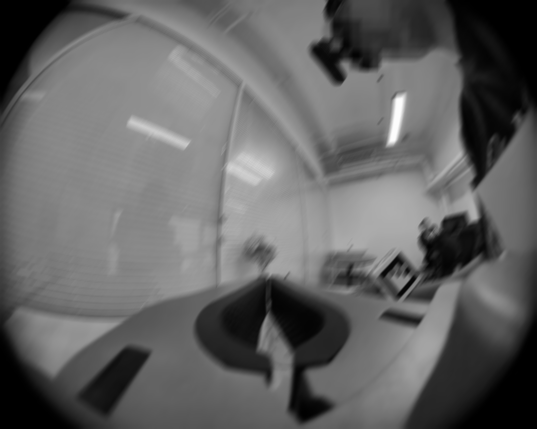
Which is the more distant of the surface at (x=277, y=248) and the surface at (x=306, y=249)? the surface at (x=306, y=249)
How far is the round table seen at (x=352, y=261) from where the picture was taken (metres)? 1.74 metres
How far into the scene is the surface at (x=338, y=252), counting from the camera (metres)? 2.88 metres
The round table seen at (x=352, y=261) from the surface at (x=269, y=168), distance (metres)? 1.90 metres
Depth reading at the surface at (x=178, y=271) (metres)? 0.39 metres
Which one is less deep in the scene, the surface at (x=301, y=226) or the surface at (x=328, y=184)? the surface at (x=301, y=226)
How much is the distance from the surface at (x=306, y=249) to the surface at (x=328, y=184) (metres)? 2.81 metres
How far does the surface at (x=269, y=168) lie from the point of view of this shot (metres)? 1.01 metres
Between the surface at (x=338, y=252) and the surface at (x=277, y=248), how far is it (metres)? 2.69 metres
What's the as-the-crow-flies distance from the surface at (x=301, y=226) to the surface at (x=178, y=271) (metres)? 1.22 metres
